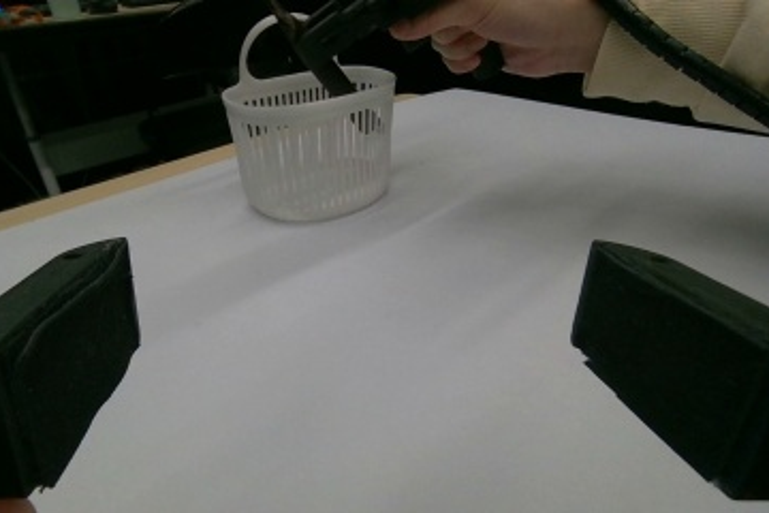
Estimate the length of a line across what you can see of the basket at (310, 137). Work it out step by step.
Real size ≈ 12.4 cm
Opposite edges: (228, 115), (390, 125)
Size in pixels = √((390 - 228)² + (125 - 115)²) = 162 px
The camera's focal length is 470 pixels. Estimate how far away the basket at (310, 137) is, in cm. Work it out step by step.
Depth = focal length × real size / size in pixels = 470 × 12.4 / 162 = 36.0 cm
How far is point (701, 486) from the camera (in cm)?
17.8
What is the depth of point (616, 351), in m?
0.082
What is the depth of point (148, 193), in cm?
44.1
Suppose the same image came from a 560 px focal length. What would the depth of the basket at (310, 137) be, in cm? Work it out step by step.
Depth = focal length × real size / size in pixels = 560 × 12.4 / 162 = 42.9 cm
